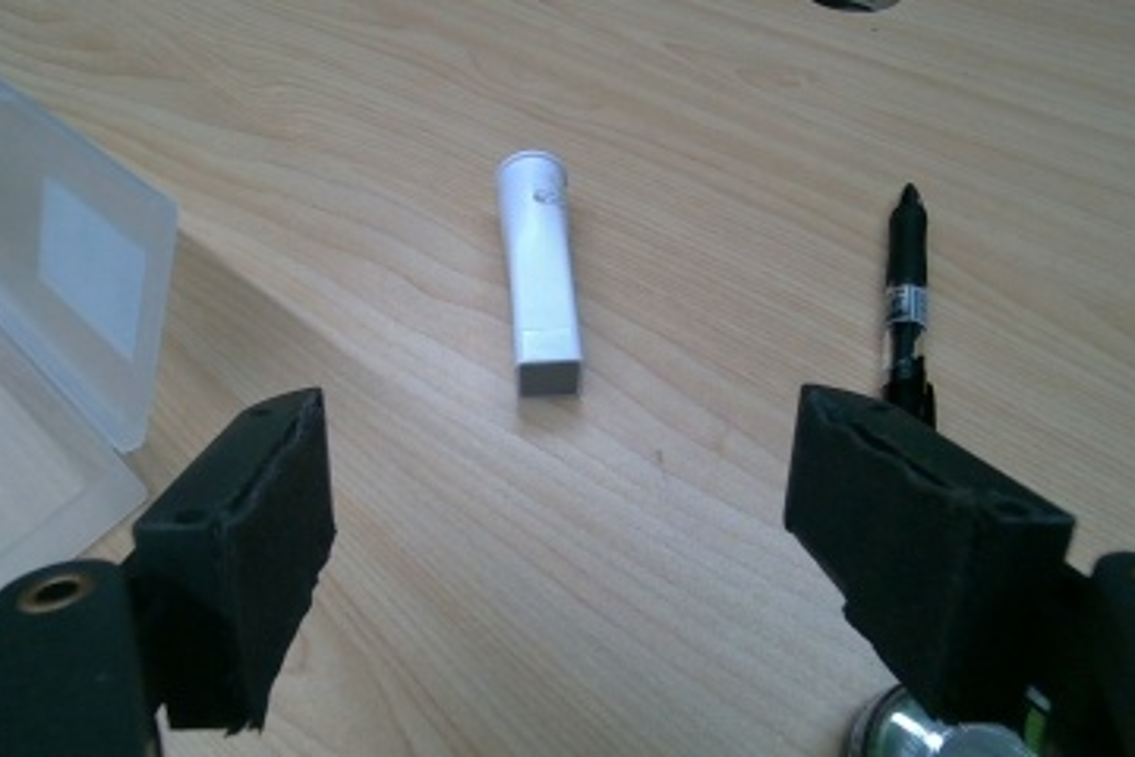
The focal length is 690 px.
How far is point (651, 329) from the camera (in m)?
0.220
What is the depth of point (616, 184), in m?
0.262
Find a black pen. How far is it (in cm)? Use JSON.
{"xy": [906, 389], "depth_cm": 19.7}
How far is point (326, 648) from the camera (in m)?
0.166
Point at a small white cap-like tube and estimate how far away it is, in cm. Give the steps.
Position in the image: (531, 175)
Edges: (508, 276), (570, 270)
Apparent size = √((570 − 508)² + (276 − 270)²) = 62 px
Real size ≈ 1.9 cm
Depth = focal length × real size ÷ apparent size = 690 × 1.9 ÷ 62 = 21.1 cm
